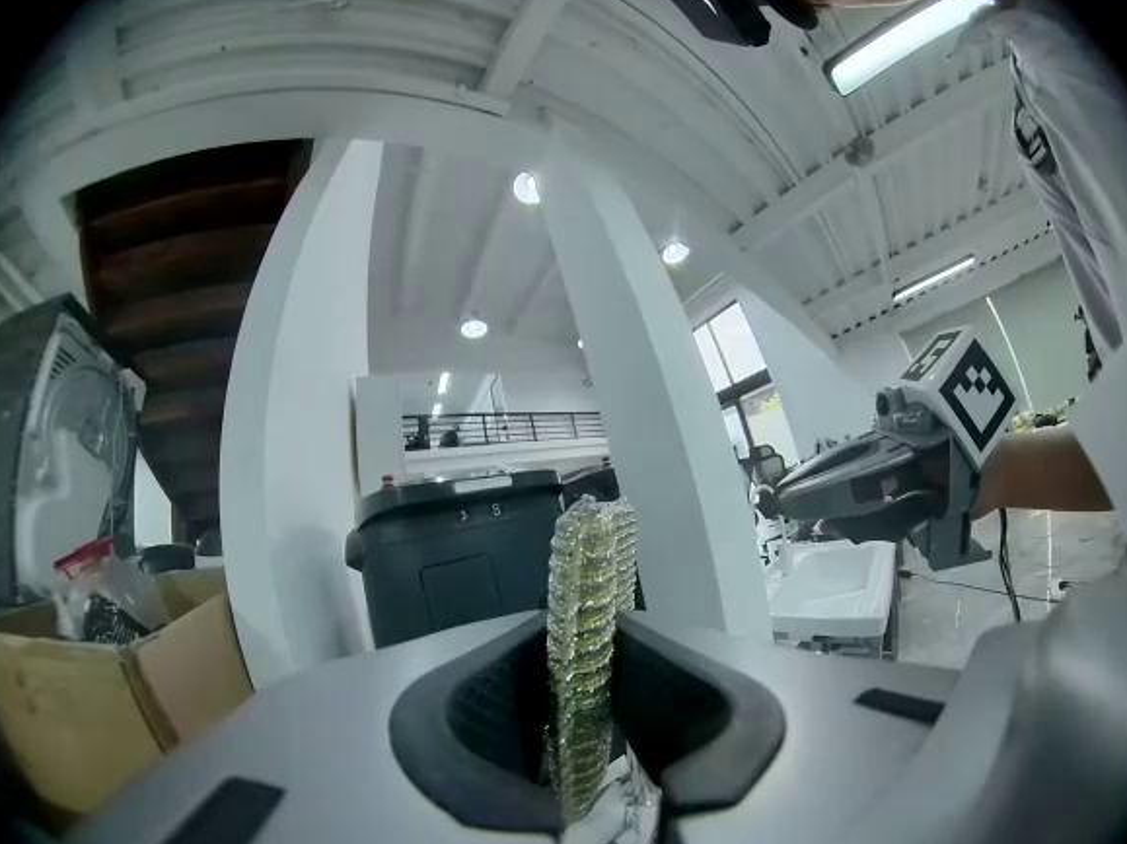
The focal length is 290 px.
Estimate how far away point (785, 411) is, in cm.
446.8
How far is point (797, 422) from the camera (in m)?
4.327
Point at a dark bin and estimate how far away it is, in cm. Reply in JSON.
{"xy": [466, 568], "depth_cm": 60.9}
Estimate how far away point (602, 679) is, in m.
0.083
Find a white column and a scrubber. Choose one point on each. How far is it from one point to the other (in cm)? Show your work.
White column: at (639, 366), depth ≈ 69.2 cm
Scrubber: at (590, 638), depth ≈ 8.2 cm
Offset in the image plane ≈ 33.3 cm
Depth offset = 69.2 - 8.2 = 61.0 cm
Distance = sqrt(offset in the image plane^2 + depth offset^2) = sqrt(33.3^2 + 61.0^2) = 69.5 cm
